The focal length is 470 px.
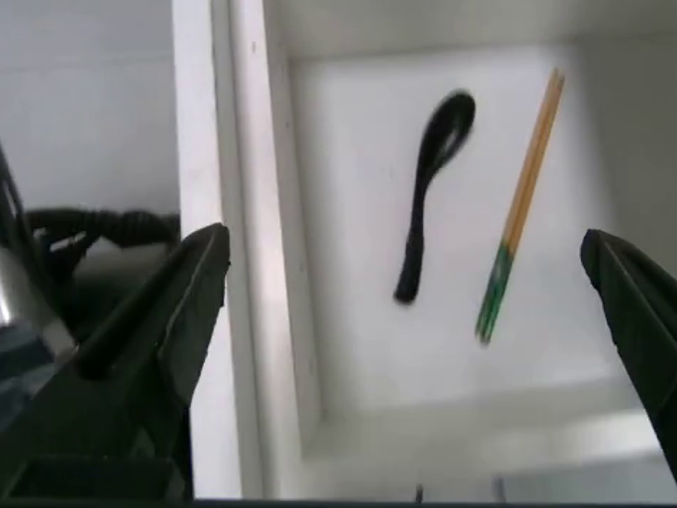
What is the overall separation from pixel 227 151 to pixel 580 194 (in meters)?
0.243

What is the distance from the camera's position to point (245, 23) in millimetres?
265

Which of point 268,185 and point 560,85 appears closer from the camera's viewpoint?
point 268,185

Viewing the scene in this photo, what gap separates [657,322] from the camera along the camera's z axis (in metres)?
0.089

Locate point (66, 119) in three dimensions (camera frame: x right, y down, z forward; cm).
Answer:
(-48.8, -24.2, 87.9)

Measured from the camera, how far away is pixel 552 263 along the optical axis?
0.322 meters

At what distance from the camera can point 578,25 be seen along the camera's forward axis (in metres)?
0.296

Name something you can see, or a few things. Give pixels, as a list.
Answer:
- spoon (443, 135)

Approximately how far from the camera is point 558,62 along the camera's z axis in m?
0.332

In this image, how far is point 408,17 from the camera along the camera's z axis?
332mm

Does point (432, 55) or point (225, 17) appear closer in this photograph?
point (225, 17)

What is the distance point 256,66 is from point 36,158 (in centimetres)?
75.9

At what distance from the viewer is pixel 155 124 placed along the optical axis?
905mm

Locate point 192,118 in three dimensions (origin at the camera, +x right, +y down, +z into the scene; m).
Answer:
(-0.067, -0.063, 0.223)

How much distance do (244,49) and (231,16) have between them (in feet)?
0.071

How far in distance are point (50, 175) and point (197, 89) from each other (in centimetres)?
75.6

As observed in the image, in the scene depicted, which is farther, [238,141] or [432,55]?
[432,55]

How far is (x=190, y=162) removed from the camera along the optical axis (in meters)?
0.220
